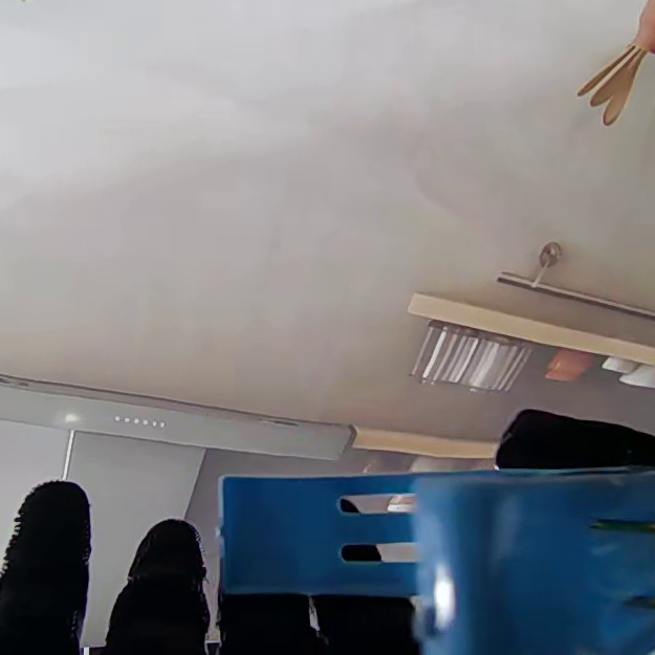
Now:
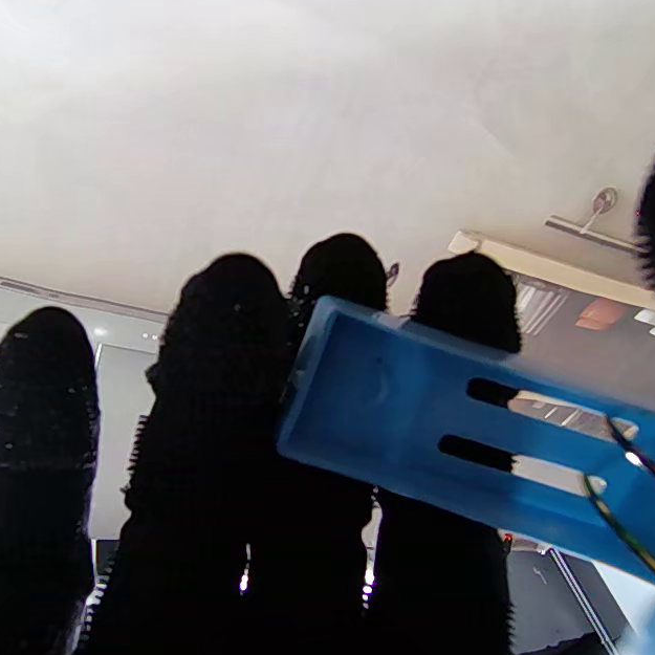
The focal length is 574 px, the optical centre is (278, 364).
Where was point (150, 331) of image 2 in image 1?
[122, 414]
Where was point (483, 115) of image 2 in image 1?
[420, 184]
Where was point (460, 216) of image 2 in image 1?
[414, 279]
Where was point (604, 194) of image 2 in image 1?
[548, 248]
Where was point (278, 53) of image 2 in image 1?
[222, 142]
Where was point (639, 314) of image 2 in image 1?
[606, 363]
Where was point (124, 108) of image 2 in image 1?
[81, 200]
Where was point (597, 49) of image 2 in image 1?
[516, 119]
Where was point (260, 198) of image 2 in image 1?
[218, 275]
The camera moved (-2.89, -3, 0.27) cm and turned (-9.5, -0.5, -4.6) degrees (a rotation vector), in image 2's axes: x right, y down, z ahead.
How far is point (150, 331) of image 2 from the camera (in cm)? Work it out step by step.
In image 1: (122, 414)
Lens distortion: small
Corrected for the turn = (122, 414) rotated by (9.5, 0.5, 4.6) degrees = (128, 306)
Disparity in y = 306 - 331 = -25 px
Pixels from centre = 306 - 364 = -58 px
Depth = (focal length × move down - pixels from centre × move ahead) / disparity = (574 × (-3) - (-58) × 0.27) / (-25) = (-1722 - (-15.66)) / (-25) = -1706.34 / (-25) = 68.3 cm
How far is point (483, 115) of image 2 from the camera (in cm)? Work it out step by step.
In image 1: (420, 184)
Lens distortion: small
Corrected for the turn = (420, 184) rotated by (9.5, 0.5, 4.6) degrees = (454, 86)
Disparity in x = 454 - 483 = -29 px
Pixels from centre = 454 - 278 = 176 px
Depth = (focal length × move right - pixels from centre × move ahead) / disparity = (574 × (-2.89) - 176 × 0.27) / (-29) = (-1658.86 - 47.52) / (-29) = -1706.38 / (-29) = 58.8 cm
